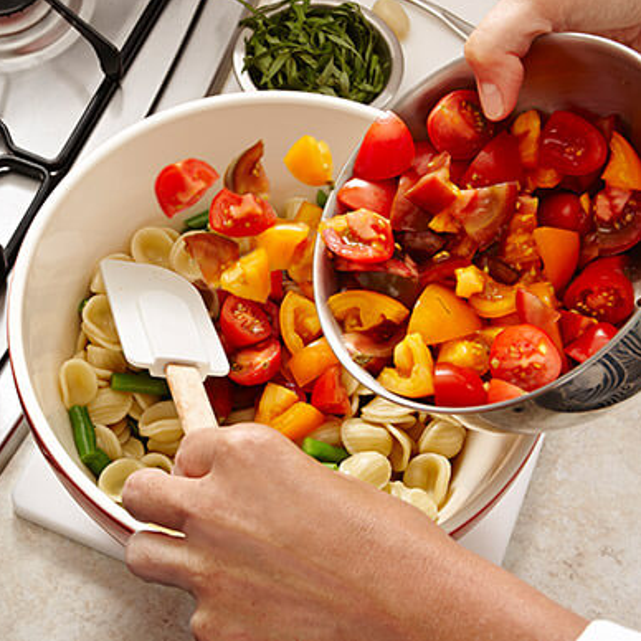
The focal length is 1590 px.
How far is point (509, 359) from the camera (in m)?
0.75
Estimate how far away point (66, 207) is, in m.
0.86
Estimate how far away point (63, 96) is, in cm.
99.9
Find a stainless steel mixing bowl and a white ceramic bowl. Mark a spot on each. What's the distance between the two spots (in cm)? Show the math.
Stainless steel mixing bowl: at (542, 90), depth ≈ 77.3 cm
White ceramic bowl: at (132, 207), depth ≈ 90.3 cm
Gap across the image ≈ 20.6 cm
Depth gap = 90.3 - 77.3 = 13.0 cm
Straight-line distance = √(gap across the image² + depth gap²) = √(20.6² + 13.0²) = 24.4 cm
